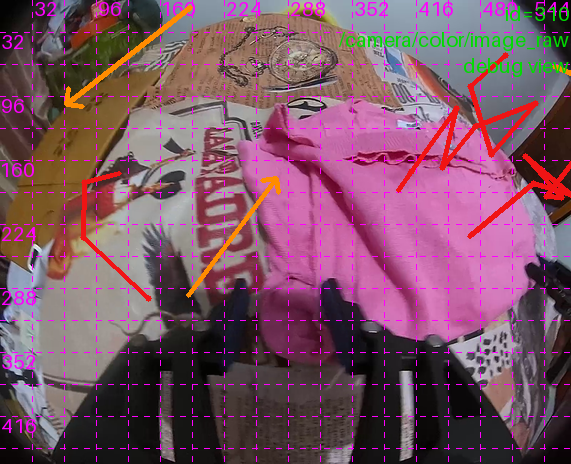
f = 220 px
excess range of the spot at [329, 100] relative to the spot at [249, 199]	11.2 centimetres
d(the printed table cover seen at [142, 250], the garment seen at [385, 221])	16.1 centimetres
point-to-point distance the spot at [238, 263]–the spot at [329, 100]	26.4 centimetres
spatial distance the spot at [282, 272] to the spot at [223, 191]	7.9 centimetres
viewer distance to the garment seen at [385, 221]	11.8 centimetres
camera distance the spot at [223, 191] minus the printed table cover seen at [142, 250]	2.6 centimetres
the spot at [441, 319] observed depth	10.0 centimetres
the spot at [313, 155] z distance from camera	15.1 centimetres
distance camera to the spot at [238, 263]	13.2 centimetres
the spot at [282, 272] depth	11.8 centimetres
